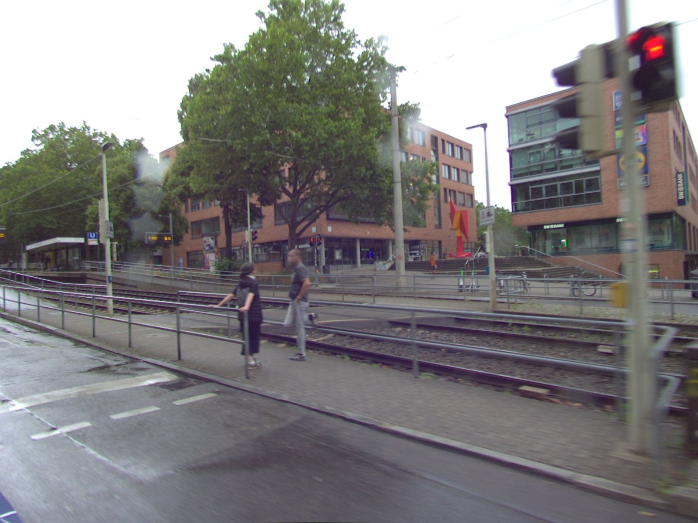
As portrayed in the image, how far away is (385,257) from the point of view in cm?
5092

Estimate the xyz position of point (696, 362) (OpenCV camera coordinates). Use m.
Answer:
(5.60, 1.60, 7.50)

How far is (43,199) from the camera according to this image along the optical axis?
4611 cm

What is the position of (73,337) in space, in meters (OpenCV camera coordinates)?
(-6.27, 1.68, 9.49)

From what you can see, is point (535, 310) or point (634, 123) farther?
point (535, 310)

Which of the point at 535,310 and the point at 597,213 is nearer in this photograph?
the point at 535,310

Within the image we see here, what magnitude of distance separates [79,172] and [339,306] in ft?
177

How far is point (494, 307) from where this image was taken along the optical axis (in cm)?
1415

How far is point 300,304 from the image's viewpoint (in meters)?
6.72

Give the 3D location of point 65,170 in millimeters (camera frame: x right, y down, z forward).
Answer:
(-36415, -11425, 53379)

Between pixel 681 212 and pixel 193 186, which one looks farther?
pixel 681 212

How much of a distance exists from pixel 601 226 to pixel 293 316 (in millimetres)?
39876

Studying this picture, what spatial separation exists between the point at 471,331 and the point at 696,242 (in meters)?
53.0

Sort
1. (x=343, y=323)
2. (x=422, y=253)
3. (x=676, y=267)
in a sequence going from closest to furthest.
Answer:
1. (x=343, y=323)
2. (x=676, y=267)
3. (x=422, y=253)

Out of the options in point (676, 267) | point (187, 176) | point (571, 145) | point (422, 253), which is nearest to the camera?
point (571, 145)

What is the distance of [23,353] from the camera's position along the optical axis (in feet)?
25.6

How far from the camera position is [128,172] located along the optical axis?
1615 inches

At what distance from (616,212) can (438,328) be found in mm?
33593

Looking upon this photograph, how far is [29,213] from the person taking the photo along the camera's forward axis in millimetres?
45679

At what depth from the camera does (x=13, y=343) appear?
29.0 ft

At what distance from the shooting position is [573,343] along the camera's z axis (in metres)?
8.78

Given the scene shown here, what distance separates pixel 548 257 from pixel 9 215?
193ft

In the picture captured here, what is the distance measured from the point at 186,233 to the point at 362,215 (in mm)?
23396
